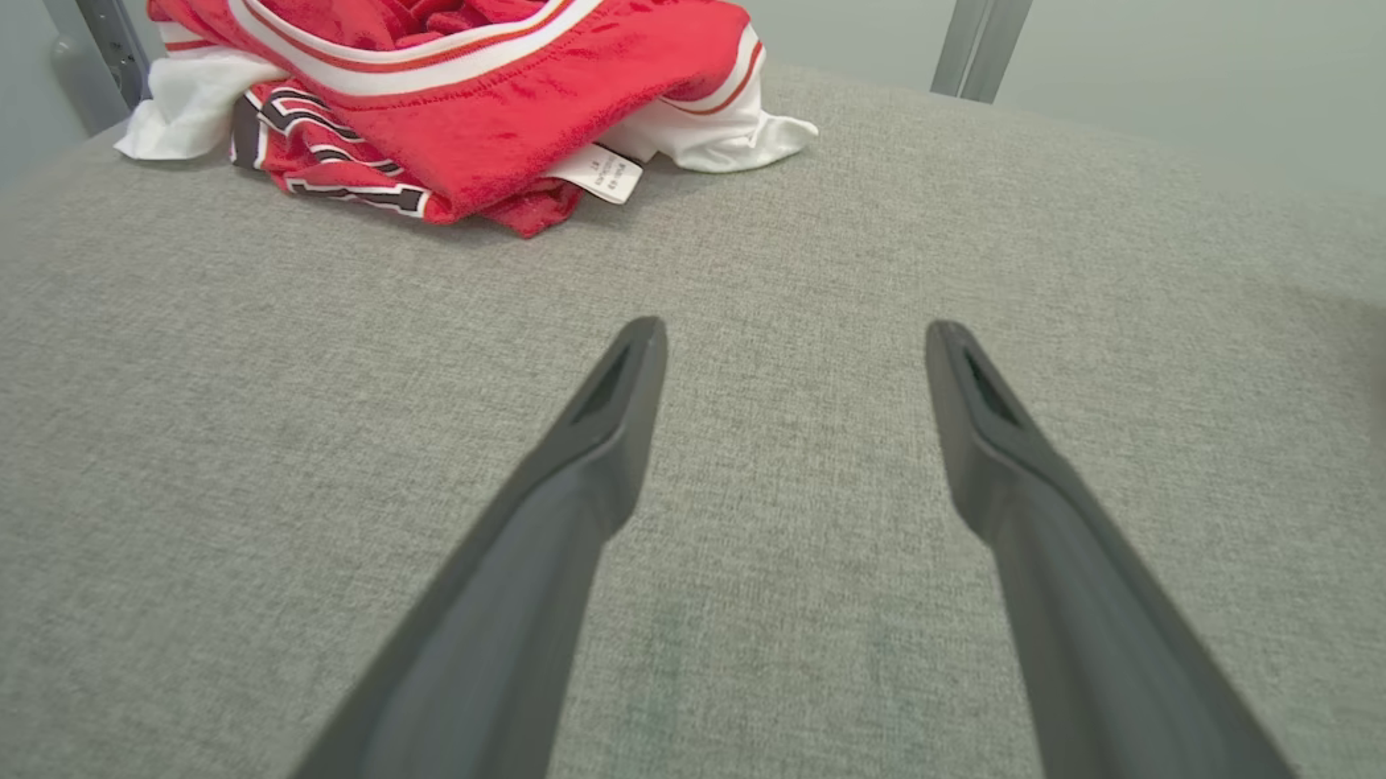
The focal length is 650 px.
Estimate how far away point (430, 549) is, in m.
0.152
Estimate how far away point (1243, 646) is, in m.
0.159
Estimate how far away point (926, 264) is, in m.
0.249
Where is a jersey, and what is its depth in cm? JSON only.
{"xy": [463, 52], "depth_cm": 22.5}
